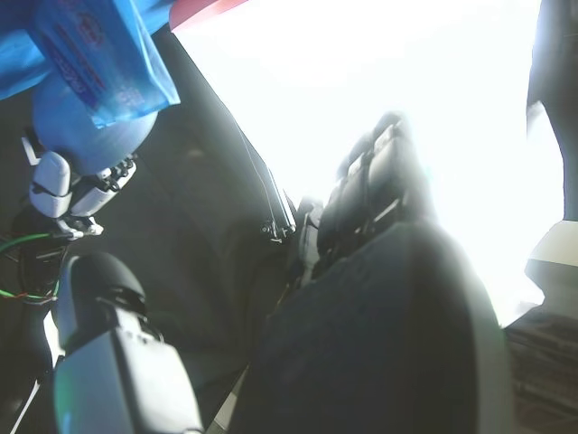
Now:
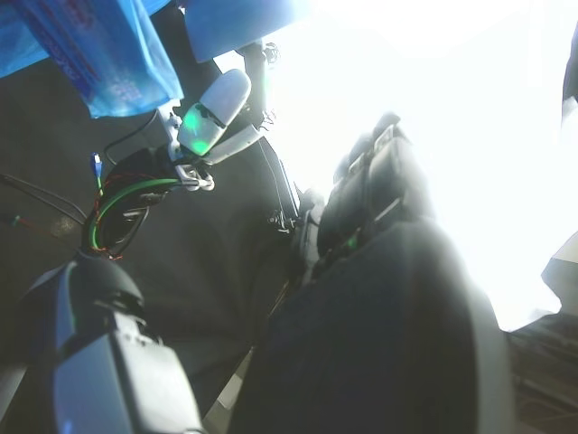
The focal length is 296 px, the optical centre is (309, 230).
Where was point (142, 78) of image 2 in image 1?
[145, 85]
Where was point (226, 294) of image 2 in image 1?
[221, 308]
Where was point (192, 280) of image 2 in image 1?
[187, 295]
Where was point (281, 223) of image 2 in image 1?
[273, 233]
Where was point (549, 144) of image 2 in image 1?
[519, 144]
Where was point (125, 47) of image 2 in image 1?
[131, 59]
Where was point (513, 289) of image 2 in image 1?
[498, 285]
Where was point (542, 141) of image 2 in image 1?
[512, 142]
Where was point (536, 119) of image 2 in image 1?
[504, 122]
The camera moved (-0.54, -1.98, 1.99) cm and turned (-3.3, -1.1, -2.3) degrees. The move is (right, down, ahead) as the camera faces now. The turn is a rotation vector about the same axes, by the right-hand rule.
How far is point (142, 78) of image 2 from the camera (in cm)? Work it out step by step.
Same point in image 1: (145, 85)
Lens distortion: small
Without the rotation = (145, 85) rotated by (3.3, 1.1, 2.3) degrees = (154, 58)
Parallax in y = 58 - 78 = -20 px
Pixels from centre = 58 - 230 = -172 px
Depth = (focal length * move down - pixels from centre * move ahead) / parallax = (296 * (-1.98) - (-172) * 1.99) / (-20) = (-586.08 - (-342.28)) / (-20) = -243.8 / (-20) = 12.2 cm
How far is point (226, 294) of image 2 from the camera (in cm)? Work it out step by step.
Same point in image 1: (221, 308)
Lens distortion: small
Without the rotation = (221, 308) rotated by (3.3, 1.1, 2.3) degrees = (226, 286)
Parallax in y = 286 - 294 = -8 px, too small to triangulate
Estimated depth ~ 93.5 cm
